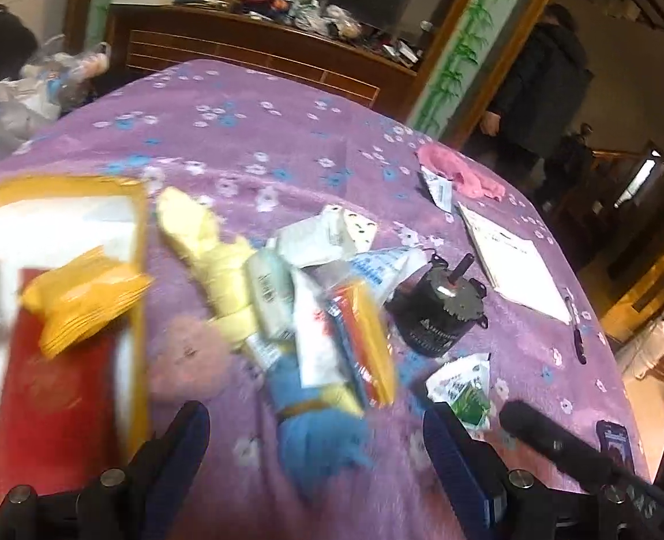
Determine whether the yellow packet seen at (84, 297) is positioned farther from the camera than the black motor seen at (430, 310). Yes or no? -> No
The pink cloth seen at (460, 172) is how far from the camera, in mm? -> 599mm
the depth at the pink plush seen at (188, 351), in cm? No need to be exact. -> 18cm
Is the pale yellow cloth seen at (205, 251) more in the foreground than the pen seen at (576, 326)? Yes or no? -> Yes
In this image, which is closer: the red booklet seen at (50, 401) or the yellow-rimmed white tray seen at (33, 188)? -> The red booklet
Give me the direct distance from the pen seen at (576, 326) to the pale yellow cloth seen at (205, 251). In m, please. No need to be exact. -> 0.52m
